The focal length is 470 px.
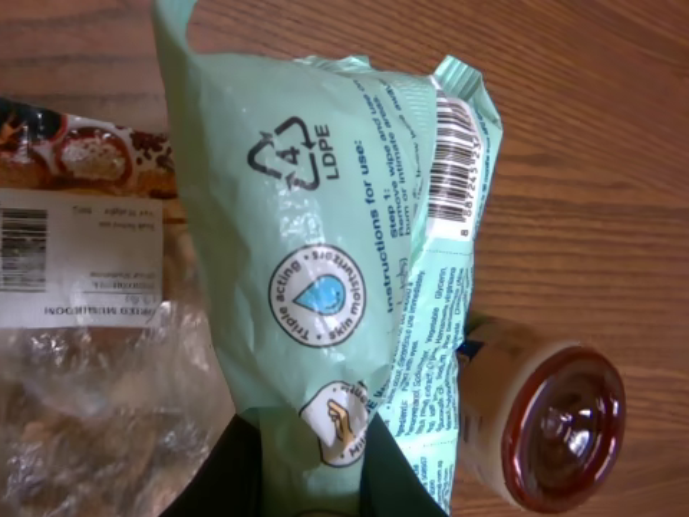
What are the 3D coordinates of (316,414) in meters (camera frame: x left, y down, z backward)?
(0.004, 0.022, -0.065)

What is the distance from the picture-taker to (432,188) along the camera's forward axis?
10.3cm

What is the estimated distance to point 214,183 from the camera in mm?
64

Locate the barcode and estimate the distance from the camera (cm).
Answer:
(450,158), 10.2 cm

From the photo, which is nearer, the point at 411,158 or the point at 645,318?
the point at 411,158

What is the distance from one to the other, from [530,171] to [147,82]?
20.7 cm

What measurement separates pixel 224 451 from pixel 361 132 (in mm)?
53

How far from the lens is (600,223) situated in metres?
0.307

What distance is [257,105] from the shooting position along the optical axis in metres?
0.064

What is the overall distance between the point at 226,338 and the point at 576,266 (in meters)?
0.282

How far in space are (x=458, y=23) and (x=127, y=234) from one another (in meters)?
0.194

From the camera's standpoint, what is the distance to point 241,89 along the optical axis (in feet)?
0.208

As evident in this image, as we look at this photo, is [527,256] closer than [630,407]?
Yes

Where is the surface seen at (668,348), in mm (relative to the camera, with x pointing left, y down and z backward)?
(-235, 65, -359)

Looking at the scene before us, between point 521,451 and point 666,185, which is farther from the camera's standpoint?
point 666,185

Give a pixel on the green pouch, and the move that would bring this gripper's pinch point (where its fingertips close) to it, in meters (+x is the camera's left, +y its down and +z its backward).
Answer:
[317, 246], offset (-0.005, -0.036, 0.028)

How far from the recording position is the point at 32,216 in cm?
13.1

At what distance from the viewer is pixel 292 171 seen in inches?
2.55

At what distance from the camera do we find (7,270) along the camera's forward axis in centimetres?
12.8
